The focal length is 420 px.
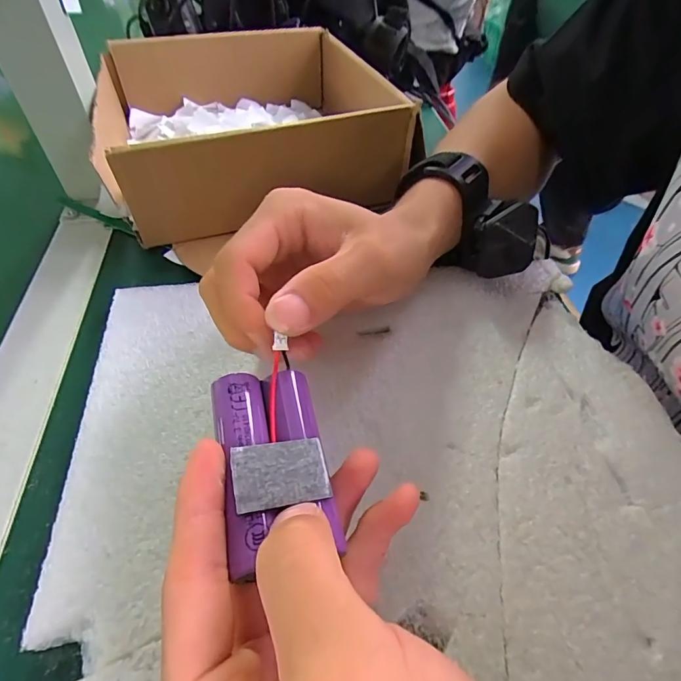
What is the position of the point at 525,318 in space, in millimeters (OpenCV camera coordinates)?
(111, -13, 253)

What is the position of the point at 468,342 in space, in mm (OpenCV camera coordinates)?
(72, 1, 238)

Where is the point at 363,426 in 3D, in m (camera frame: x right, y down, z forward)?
(0.011, 0.041, 0.204)

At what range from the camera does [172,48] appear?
0.379m

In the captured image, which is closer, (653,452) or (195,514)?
(195,514)

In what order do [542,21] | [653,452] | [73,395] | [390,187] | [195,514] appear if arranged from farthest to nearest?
[542,21] > [390,187] > [73,395] > [653,452] > [195,514]

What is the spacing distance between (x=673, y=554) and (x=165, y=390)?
231 mm

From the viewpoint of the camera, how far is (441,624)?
0.156m

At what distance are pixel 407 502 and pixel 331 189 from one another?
24.2 centimetres

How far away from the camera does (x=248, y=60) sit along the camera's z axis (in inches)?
15.86

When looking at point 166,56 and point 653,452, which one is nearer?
point 653,452

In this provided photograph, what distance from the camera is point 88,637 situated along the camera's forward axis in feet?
0.484

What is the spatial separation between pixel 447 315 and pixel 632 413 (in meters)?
0.104

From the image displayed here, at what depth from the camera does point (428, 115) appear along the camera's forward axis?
47.7 centimetres

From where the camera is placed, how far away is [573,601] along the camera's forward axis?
15.7cm

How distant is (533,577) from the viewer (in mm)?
162

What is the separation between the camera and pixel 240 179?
27.9 centimetres

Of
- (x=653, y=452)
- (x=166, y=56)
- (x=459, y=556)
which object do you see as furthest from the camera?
(x=166, y=56)

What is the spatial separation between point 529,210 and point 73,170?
1.081 feet

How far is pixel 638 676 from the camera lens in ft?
0.468

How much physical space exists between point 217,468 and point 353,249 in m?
0.098

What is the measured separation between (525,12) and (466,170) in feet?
2.875

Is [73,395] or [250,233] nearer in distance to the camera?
[250,233]
